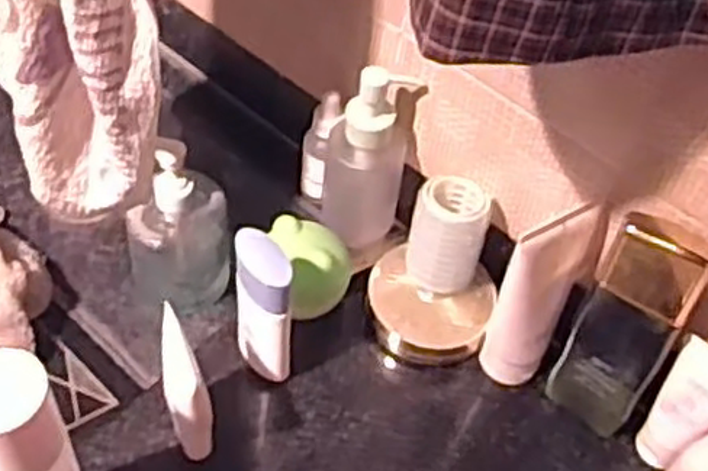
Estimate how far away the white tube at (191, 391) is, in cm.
53.7
